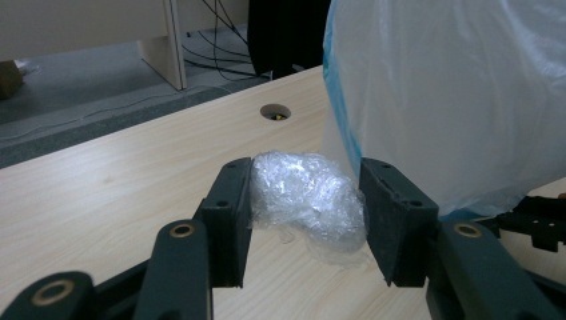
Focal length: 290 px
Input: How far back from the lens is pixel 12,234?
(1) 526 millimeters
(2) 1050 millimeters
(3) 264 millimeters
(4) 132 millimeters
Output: (3)
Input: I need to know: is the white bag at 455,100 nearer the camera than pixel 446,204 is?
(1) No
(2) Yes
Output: (2)
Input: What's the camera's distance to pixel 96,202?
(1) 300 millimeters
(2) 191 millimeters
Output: (1)
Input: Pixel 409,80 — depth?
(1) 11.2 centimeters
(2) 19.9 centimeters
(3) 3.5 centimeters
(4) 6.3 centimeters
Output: (2)
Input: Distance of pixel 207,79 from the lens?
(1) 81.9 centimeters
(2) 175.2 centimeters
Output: (2)
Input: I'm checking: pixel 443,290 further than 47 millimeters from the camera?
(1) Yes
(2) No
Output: (1)
